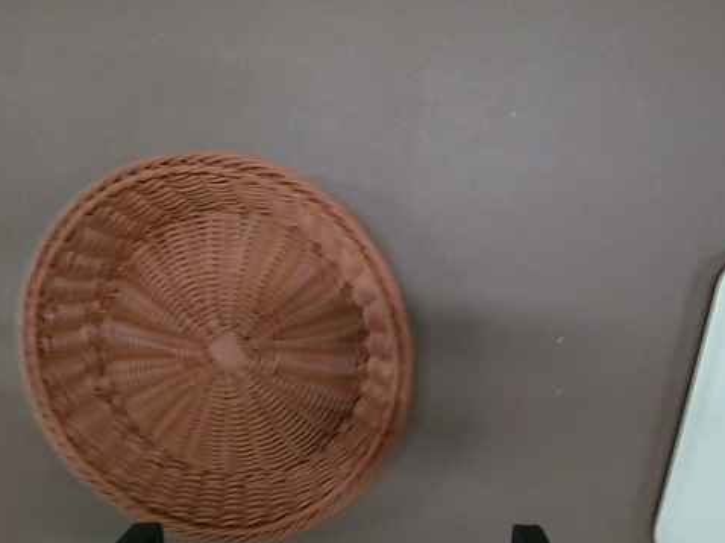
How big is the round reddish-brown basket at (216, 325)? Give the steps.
Physical size: about 28.8 cm
Opposite edges: (216, 152), (216, 542)
Size in pixels = 542 - 152 = 390 px
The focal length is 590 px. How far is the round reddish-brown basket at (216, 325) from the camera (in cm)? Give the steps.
Distance from the camera = focal length * physical size / size in pixels = 590 * 28.8 / 390 = 43.6 cm
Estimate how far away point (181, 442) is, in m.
0.486
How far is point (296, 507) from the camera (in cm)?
45.3
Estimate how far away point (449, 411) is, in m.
0.478
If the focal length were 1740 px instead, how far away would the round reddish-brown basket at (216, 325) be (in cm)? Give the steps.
Distance from the camera = focal length * physical size / size in pixels = 1740 * 28.8 / 390 = 128.5 cm
